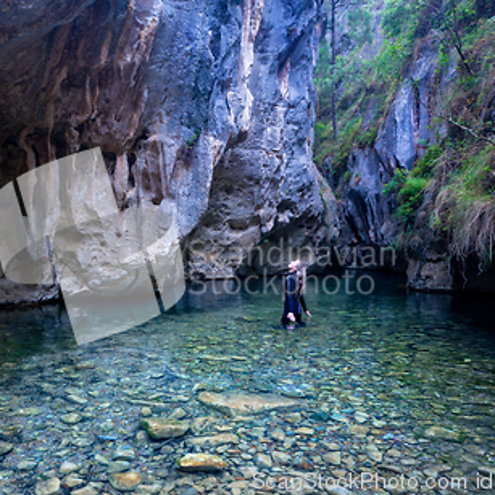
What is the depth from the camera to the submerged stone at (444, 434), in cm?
374.0
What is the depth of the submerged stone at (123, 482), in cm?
308.7
